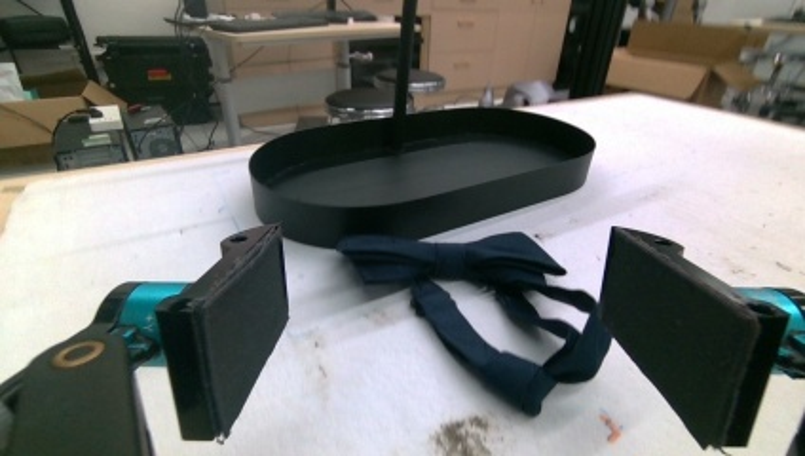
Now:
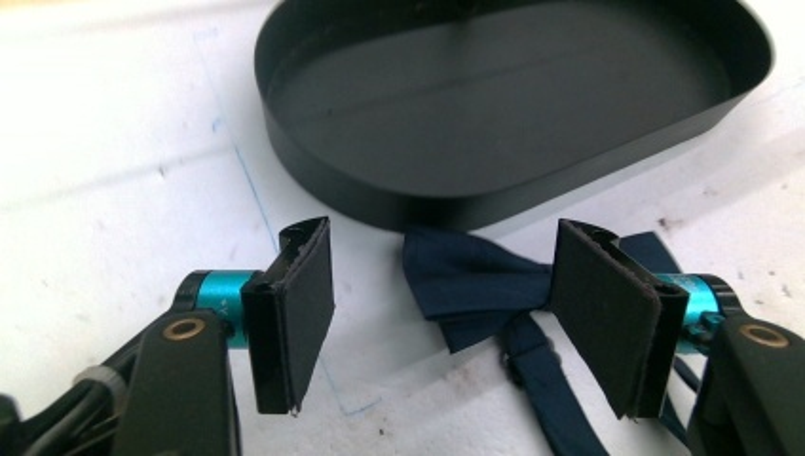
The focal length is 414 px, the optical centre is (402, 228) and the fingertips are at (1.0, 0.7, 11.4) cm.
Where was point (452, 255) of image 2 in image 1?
[372, 241]
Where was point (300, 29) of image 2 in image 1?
[282, 160]
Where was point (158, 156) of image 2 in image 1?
[179, 224]
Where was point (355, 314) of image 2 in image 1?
[305, 288]
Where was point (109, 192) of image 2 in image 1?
[144, 242]
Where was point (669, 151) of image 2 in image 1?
[541, 203]
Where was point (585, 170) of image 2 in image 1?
[476, 209]
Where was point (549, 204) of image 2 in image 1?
[451, 231]
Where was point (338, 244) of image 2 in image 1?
[297, 257]
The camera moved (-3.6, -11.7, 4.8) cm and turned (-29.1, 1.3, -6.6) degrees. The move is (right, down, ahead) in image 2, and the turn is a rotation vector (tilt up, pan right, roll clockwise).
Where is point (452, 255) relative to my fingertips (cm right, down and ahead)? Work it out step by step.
In image 1: (372, 241)
Lens distortion: small
Without the rotation = (372, 241) rotated by (29.1, -1.3, 6.6) degrees = (370, 10)
Disparity in y = 10 - 255 = -245 px
Pixels from centre = 10 - 228 = -218 px
Depth = (focal length * move down - pixels from centre * move ahead) / disparity = (414 * (-11.7) - (-218) * 4.8) / (-245) = (-4843.8 - (-1046.4)) / (-245) = -3797.4 / (-245) = 15.5 cm
Right of the camera = (x - centre x) * depth / focal length = (452 - 402) * 15.5 / 414 = 1.9 cm
Down from the camera = (y - centre y) * depth / focal length = (255 - 228) * 15.5 / 414 = 1.0 cm
From the fingertips = (right, down, depth) - fingertips = (1.9, 1.0, 15.5) - (1.0, 0.7, 11.4) = (0.9, 0.3, 4.1) cm
Between the fingers? no
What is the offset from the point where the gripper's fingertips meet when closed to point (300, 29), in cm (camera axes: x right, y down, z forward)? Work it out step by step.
In image 1: (282, 160)
Lens distortion: small
Without the rotation = (282, 160) rotated by (29.1, -1.3, 6.6) degrees = (263, -122)
Disparity in y = -122 - 29 = -151 px
Pixels from centre = -122 - 228 = -350 px
Depth = (focal length * move down - pixels from centre * move ahead) / disparity = (414 * (-11.7) - (-350) * 4.8) / (-151) = (-4843.8 - (-1680)) / (-151) = -3163.8 / (-151) = 21.0 cm
Right of the camera = (x - centre x) * depth / focal length = (300 - 402) * 21.0 / 414 = -5.2 cm
Down from the camera = (y - centre y) * depth / focal length = (29 - 228) * 21.0 / 414 = -10.1 cm
From the fingertips = (right, down, depth) - fingertips = (-5.2, -10.1, 21.0) - (1.0, 0.7, 11.4) = (-6.2, -10.8, 9.6) cm
Between the fingers? no
